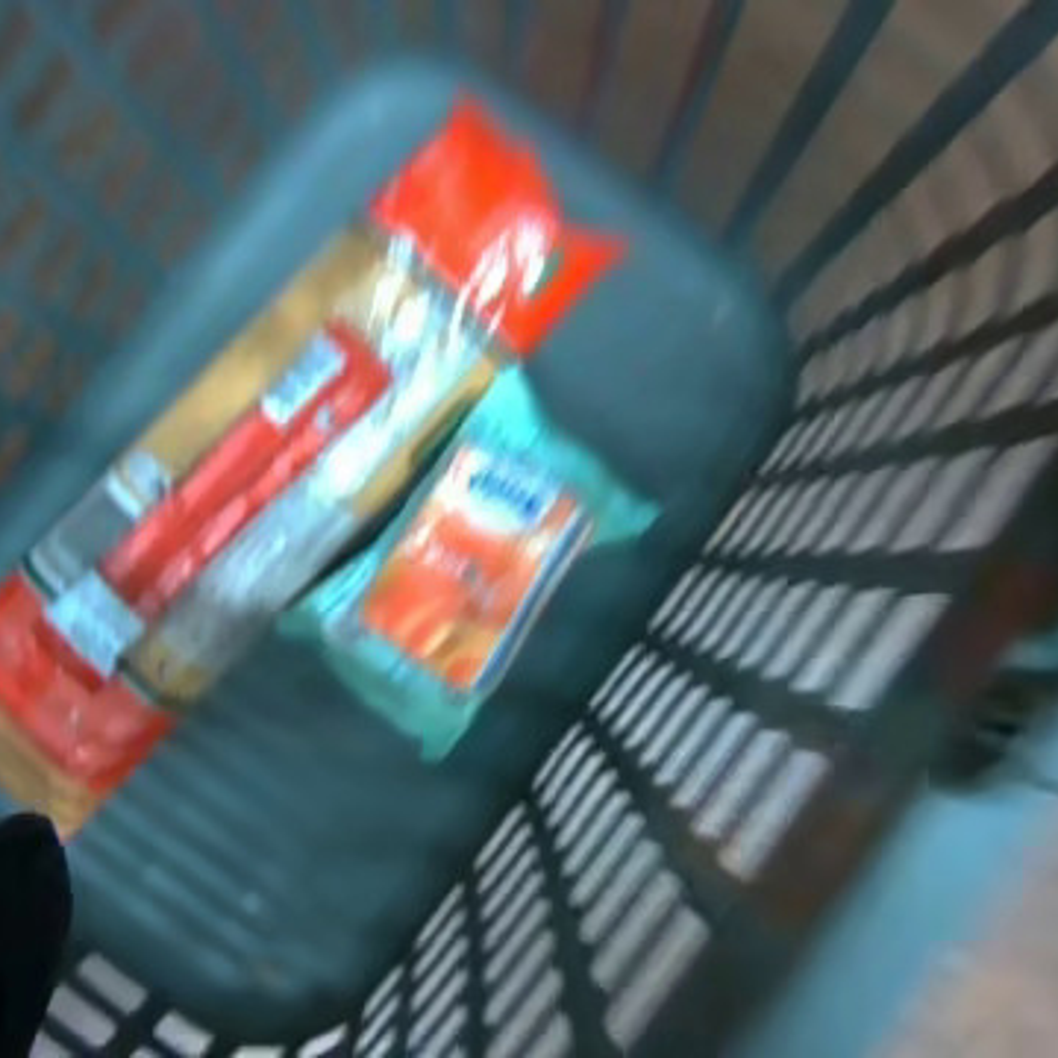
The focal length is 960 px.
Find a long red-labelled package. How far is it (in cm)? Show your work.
Pixel: (371, 348)
Endpoints: (19, 724), (543, 180)
Span in the image = √((543 - 19)² + (724 - 180)²) = 755 px
Actual span ≈ 28.5 cm
Depth = focal length · actual span / span in the image = 960 · 28.5 / 755 = 36.2 cm
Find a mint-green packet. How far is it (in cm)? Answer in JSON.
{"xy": [430, 709], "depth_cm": 35.9}
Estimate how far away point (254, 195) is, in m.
0.374
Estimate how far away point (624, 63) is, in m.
0.322
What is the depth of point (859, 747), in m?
0.163
